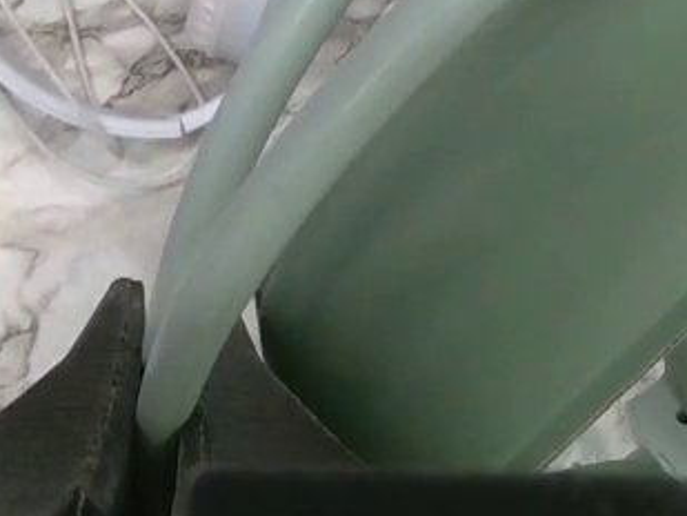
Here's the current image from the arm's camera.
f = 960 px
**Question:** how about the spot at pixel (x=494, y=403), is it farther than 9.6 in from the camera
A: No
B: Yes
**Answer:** A

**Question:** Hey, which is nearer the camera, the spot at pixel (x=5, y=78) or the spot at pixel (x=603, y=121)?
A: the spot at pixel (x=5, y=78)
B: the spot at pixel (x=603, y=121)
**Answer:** B

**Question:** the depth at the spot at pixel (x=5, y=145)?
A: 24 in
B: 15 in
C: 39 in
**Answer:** B

